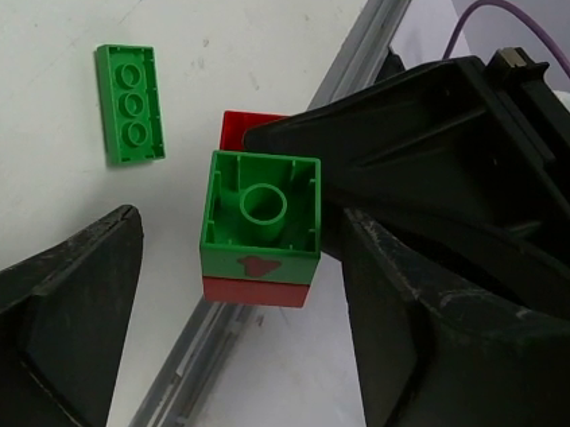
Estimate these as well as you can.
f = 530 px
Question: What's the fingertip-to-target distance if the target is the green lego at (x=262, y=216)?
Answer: 0.9 cm

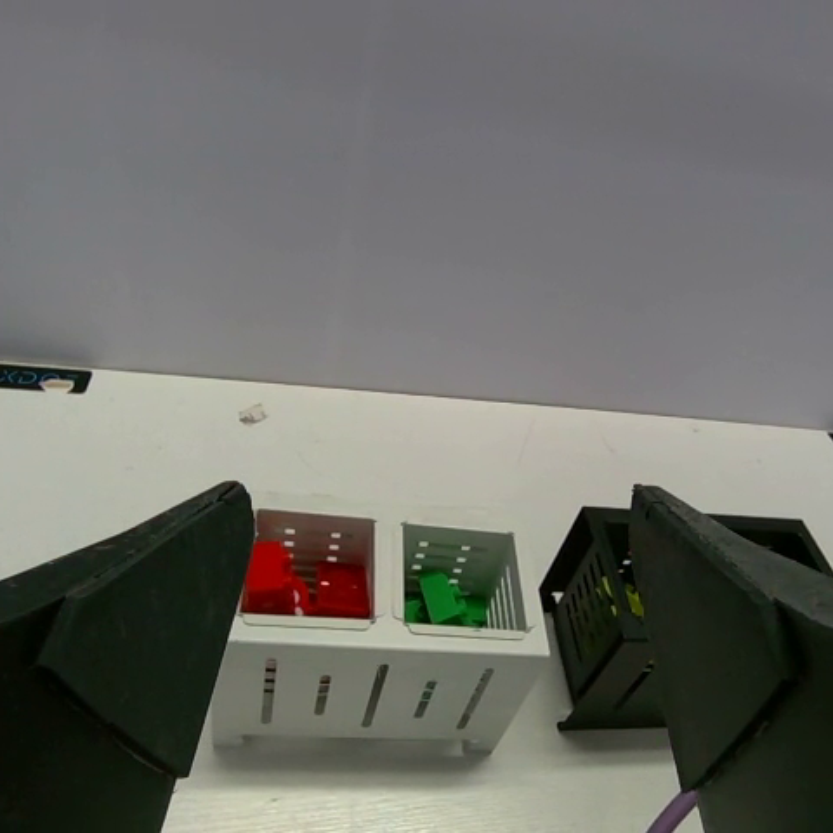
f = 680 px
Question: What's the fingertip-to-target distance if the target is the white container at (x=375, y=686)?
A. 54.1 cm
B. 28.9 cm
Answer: B

